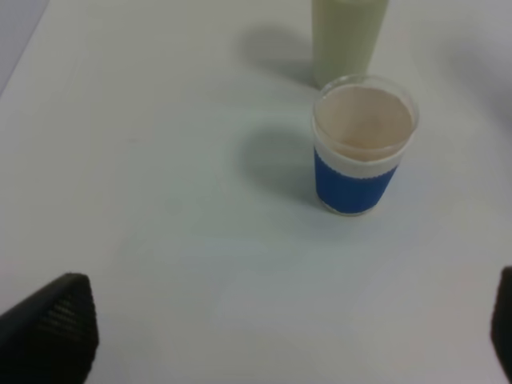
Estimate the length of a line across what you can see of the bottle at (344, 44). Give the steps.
Physical size ~ 5.7 cm
Opposite edges: (313, 44), (375, 44)
Size in pixels = 375 - 313 = 62 px
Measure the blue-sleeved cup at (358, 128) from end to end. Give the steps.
Physical size ~ 10.9 cm
Opposite edges: (321, 200), (385, 79)
Size in pixels = sqrt((385 - 321)**2 + (200 - 79)**2) = 137 px
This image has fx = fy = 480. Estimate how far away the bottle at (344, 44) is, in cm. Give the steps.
Distance from the camera = focal length * physical size / size in pixels = 480 * 5.7 / 62 = 44.1 cm
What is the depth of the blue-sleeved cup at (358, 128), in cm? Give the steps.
Distance from the camera = focal length * physical size / size in pixels = 480 * 10.9 / 137 = 38.2 cm
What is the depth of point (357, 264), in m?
0.386
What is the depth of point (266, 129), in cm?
47.2
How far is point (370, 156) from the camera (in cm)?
33.2
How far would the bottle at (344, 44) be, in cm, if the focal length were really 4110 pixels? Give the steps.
Distance from the camera = focal length * physical size / size in pixels = 4110 * 5.7 / 62 = 377.9 cm
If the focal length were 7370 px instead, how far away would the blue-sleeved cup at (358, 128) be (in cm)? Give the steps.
Distance from the camera = focal length * physical size / size in pixels = 7370 * 10.9 / 137 = 586.4 cm
